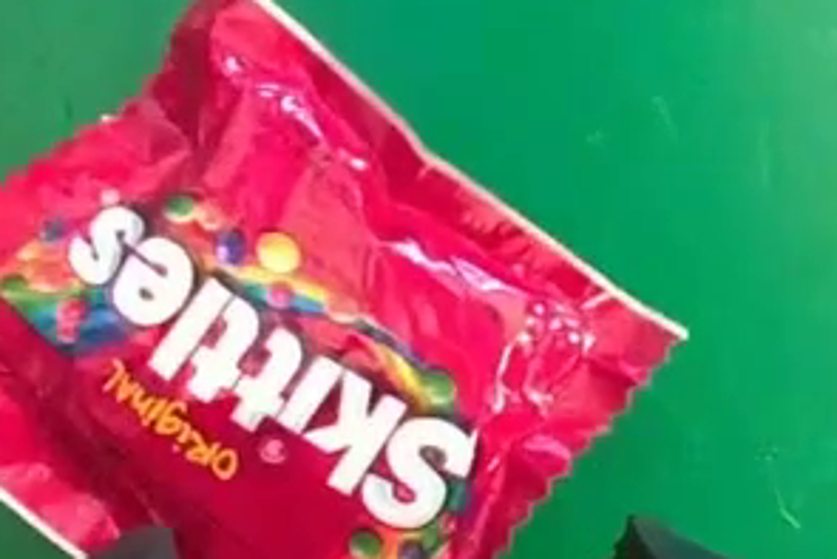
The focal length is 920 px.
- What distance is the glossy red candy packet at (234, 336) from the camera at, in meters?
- The depth is 0.114 m.
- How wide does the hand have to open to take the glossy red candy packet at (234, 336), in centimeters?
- I'd estimate 7.9 cm.
